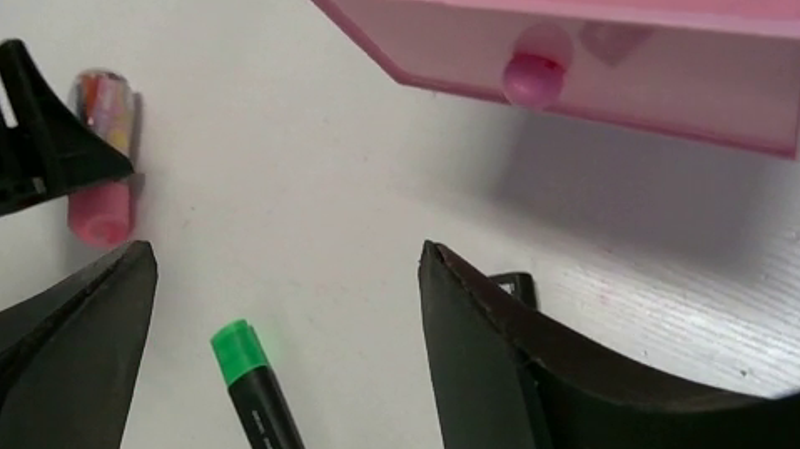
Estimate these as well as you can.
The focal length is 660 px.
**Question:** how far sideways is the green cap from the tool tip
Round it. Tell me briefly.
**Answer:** 0.04 m left, more or less.

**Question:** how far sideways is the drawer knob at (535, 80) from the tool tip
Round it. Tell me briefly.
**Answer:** 0.08 m right, more or less.

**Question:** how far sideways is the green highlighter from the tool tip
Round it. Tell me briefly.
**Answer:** 0.02 m left, more or less.

